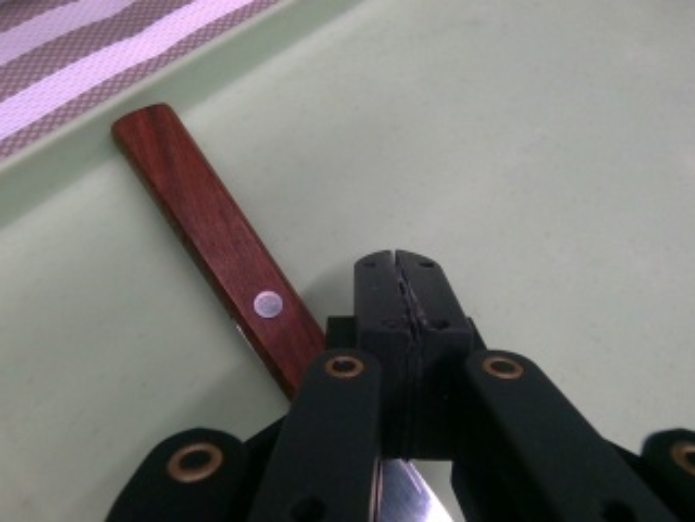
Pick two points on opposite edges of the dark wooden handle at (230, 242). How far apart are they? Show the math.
Physical span ≈ 1.5 cm
Endpoints: (198, 265), (252, 228)
Span in pixels = √((252 - 198)² + (265 - 228)²) = 65 px
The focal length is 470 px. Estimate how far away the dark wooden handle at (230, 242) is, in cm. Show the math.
Distance from the camera = focal length · physical span / span in pixels = 470 · 1.5 / 65 = 10.8 cm
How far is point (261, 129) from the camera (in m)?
0.134
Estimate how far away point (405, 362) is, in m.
0.076
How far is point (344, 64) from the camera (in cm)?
14.9
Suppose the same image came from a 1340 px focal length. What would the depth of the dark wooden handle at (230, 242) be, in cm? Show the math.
Distance from the camera = focal length · physical span / span in pixels = 1340 · 1.5 / 65 = 30.9 cm
